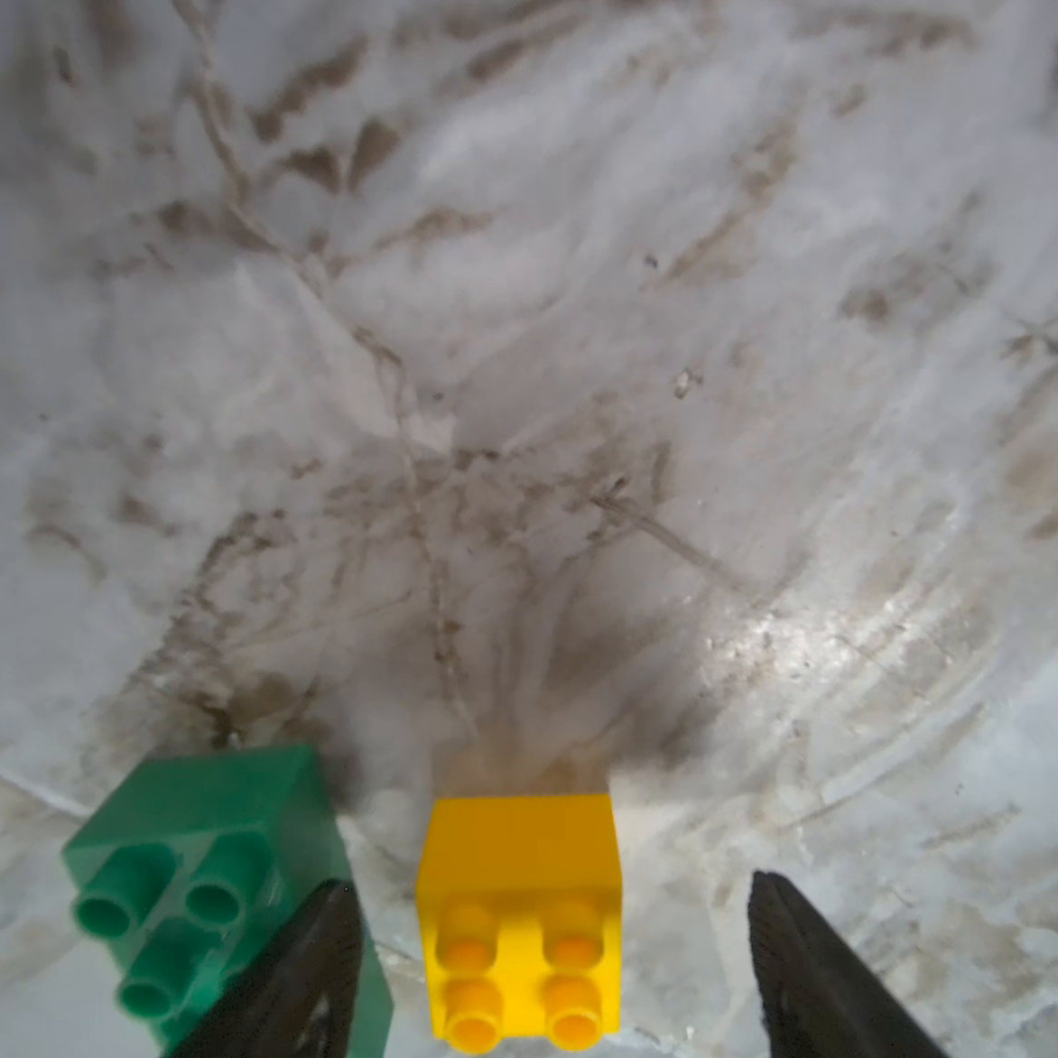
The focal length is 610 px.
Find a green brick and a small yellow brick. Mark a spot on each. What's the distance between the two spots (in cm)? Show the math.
Green brick: at (207, 848), depth ≈ 8.9 cm
Small yellow brick: at (520, 859), depth ≈ 9.6 cm
Difference in the image plane ≈ 4.6 cm
Depth difference = 9.6 - 8.9 = 0.7 cm
Distance = √(difference in the image plane² + depth difference²) = √(4.6² + 0.7²) = 4.7 cm
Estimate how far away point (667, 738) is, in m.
0.11
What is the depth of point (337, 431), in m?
0.09
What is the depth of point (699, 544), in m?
0.10
